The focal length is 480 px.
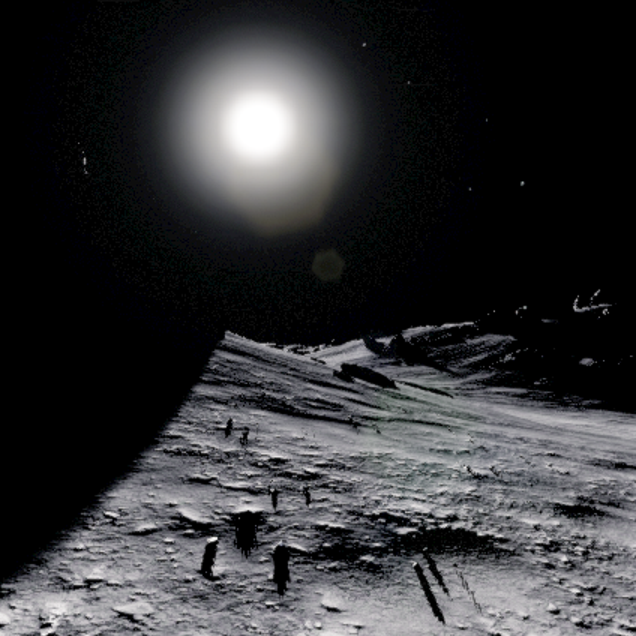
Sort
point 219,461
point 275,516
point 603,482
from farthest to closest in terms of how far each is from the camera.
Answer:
point 603,482
point 219,461
point 275,516

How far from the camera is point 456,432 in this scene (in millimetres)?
5523

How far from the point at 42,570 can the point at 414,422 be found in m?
4.87

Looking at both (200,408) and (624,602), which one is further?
(200,408)

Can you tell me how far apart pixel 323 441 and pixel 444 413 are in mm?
5043

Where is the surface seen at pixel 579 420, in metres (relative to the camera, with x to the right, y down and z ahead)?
(14.35, 5.86, 25.47)

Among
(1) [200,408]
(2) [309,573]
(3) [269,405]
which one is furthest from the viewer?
(3) [269,405]

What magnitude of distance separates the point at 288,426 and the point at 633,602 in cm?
300

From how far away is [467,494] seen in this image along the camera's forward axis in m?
2.96

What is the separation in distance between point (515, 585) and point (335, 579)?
2.29 feet

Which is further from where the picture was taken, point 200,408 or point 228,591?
point 200,408

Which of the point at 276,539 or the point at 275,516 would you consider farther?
the point at 275,516

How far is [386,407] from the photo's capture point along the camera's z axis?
23.6ft

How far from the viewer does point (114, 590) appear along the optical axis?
1.43m

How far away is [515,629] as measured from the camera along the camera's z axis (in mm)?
1469

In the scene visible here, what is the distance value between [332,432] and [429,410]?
4.31m

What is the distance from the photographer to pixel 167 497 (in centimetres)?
223

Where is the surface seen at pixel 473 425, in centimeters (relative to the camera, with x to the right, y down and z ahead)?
(230, 164, 695)

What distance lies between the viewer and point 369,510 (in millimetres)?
2409

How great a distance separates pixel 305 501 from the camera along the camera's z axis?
2419 mm

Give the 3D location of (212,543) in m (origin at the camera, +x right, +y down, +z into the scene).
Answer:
(-0.37, 0.81, 1.74)

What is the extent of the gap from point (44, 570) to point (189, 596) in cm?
44

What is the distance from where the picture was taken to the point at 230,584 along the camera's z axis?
5.04 feet
